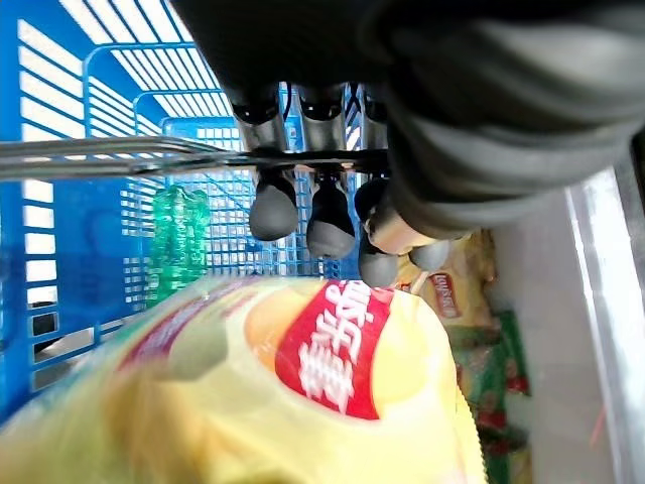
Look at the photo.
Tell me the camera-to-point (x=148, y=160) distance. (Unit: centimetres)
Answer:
Approx. 11.9 cm
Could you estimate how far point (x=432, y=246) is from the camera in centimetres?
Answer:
Approx. 12.3 cm
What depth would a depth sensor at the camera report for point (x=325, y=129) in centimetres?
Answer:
Approx. 12.1 cm
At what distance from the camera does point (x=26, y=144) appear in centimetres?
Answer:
Approx. 10.9 cm
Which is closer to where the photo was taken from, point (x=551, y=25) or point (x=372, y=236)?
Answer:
Point (x=551, y=25)
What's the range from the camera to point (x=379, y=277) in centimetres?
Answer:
Approx. 12.4 cm
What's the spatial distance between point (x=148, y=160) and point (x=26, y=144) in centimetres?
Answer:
Approx. 3.9 cm
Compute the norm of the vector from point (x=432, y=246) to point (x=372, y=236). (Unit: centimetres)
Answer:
Approx. 2.8 cm
